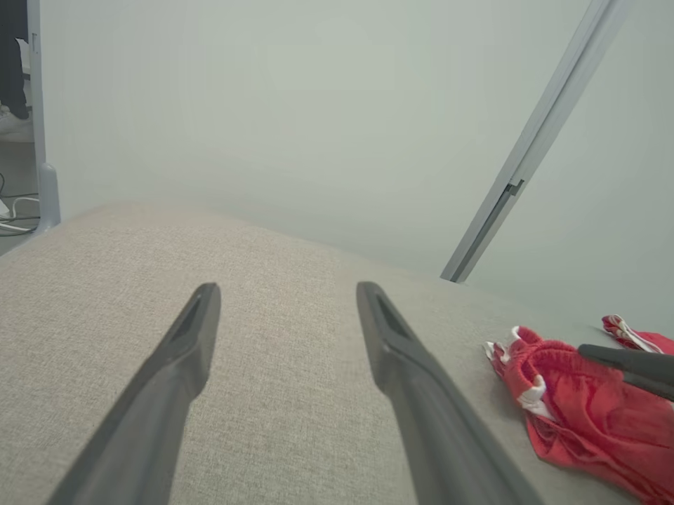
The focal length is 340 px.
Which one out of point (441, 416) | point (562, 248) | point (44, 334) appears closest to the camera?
point (441, 416)

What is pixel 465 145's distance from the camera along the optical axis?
0.727m

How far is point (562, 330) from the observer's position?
500 millimetres

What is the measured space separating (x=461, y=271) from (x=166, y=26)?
2.665 ft

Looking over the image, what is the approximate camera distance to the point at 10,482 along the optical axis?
141 mm

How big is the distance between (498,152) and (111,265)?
0.720m

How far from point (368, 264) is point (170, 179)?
0.521m

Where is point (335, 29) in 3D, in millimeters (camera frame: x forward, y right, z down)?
(631, -4, -401)

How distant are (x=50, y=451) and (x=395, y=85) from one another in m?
0.717

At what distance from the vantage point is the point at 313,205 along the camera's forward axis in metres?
0.774

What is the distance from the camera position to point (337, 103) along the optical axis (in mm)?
685

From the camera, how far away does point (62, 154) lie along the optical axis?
0.709 m

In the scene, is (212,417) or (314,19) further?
(314,19)

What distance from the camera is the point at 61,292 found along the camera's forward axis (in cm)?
26.0

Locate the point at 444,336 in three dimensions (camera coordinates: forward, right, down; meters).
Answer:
(0.369, 0.111, 0.088)

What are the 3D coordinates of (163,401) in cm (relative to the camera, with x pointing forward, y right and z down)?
(6.3, -3.4, 3.0)

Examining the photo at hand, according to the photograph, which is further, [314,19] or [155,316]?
[314,19]

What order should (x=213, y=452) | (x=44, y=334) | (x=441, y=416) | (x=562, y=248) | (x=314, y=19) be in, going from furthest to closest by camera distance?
(x=562, y=248), (x=314, y=19), (x=44, y=334), (x=213, y=452), (x=441, y=416)

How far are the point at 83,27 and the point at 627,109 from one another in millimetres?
1049

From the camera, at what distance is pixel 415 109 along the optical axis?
69.5 centimetres

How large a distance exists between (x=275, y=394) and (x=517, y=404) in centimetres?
21.6

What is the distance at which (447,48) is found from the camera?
65.1 cm

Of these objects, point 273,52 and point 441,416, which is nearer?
point 441,416
